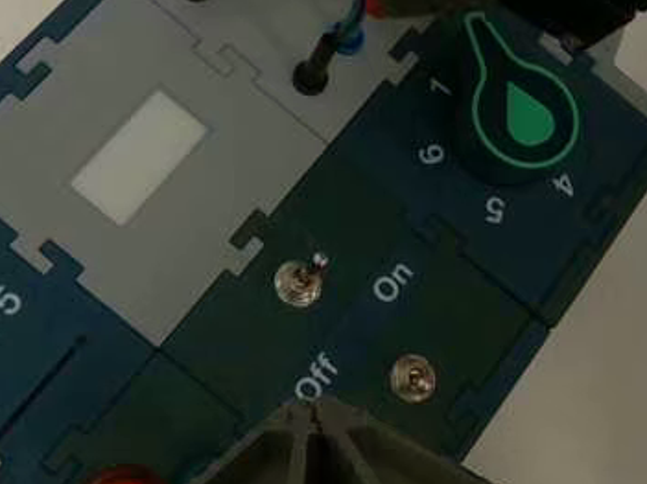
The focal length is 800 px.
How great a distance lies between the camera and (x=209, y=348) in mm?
273

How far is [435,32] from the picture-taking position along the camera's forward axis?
0.325 metres

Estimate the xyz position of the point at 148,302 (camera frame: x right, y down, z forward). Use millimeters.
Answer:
(-61, 21, 272)

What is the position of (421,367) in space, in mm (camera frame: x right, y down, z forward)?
(35, 45, 289)

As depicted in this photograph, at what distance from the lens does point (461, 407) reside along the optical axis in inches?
11.42

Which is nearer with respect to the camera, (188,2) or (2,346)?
(2,346)

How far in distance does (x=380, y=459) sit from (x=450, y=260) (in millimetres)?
201

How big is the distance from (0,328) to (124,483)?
0.066 m

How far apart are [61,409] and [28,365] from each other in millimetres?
18

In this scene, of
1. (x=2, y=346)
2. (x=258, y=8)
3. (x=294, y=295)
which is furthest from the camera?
(x=258, y=8)

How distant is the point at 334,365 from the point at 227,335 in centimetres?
3.9

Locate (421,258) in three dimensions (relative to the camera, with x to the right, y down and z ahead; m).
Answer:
(0.035, 0.007, 0.300)

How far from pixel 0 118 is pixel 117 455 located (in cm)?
12.5

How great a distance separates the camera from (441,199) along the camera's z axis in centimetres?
30.8

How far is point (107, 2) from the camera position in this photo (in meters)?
0.296

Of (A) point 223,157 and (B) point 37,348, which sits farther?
(A) point 223,157

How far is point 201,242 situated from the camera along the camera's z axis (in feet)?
0.926

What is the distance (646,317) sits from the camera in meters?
0.415

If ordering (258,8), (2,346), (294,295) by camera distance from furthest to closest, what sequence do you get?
(258,8), (294,295), (2,346)

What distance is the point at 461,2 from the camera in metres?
0.267

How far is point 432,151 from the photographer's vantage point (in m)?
0.312

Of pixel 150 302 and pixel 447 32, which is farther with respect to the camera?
pixel 447 32

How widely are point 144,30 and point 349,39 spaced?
0.077 meters
